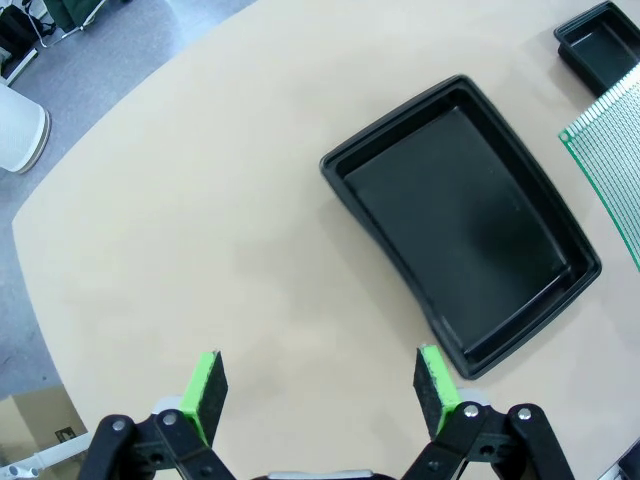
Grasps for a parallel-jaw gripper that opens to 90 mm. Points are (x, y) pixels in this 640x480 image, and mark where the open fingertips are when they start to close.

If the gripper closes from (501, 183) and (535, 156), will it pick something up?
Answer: Yes

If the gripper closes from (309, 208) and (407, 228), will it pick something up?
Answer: Yes

